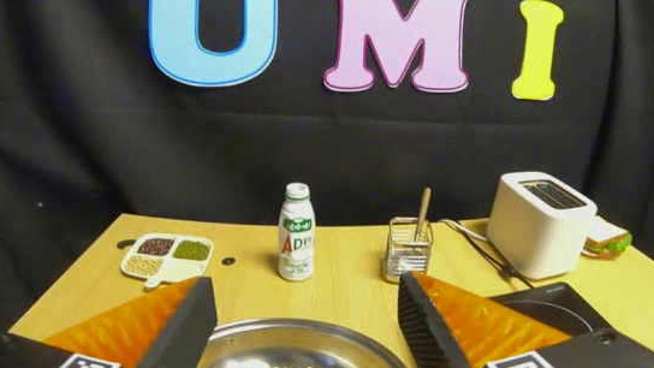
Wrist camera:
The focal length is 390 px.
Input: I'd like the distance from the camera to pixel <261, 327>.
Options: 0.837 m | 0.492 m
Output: 0.492 m
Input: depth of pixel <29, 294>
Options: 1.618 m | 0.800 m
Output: 0.800 m
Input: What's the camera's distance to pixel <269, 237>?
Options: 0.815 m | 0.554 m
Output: 0.815 m
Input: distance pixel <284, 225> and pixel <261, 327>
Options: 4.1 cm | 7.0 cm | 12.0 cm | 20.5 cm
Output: 20.5 cm
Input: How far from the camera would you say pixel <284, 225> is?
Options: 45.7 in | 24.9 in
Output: 24.9 in
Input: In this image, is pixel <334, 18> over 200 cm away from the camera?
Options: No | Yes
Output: No
